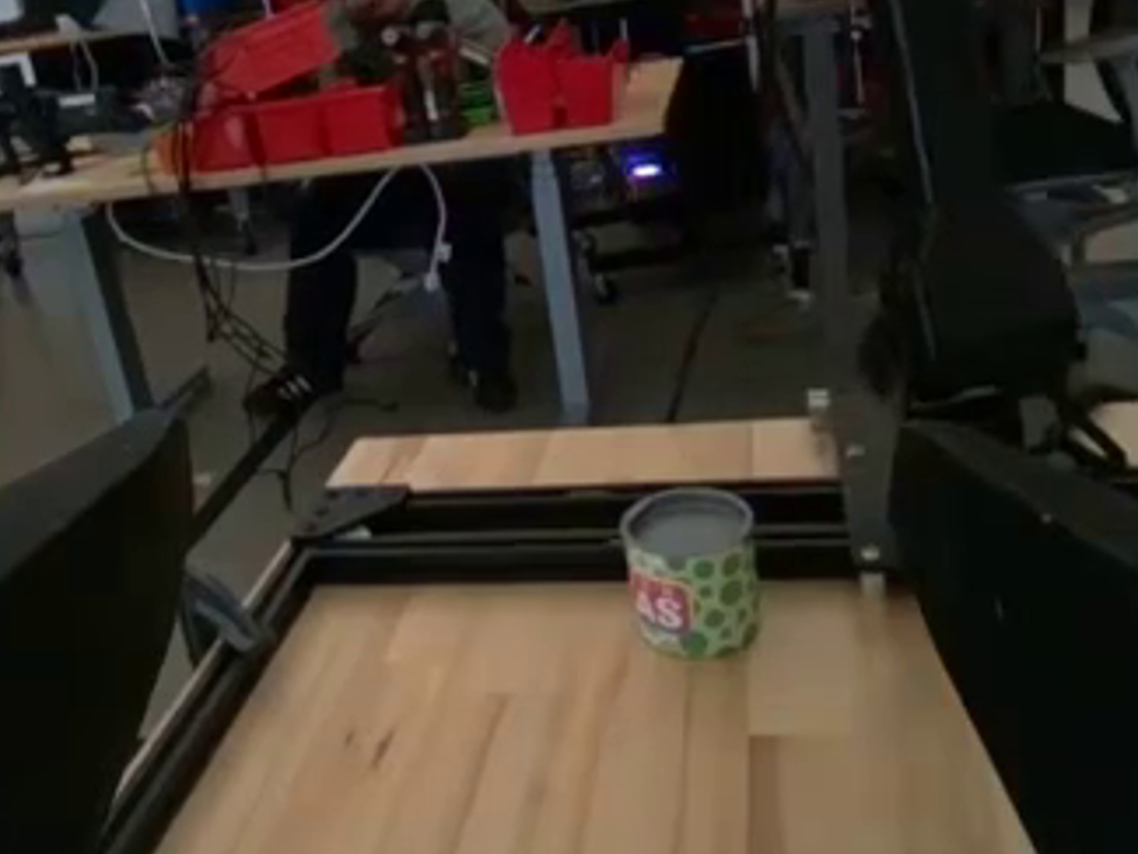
the green can distance to camera (centimetres)	53
gripper opening for the green can (centimetres)	6
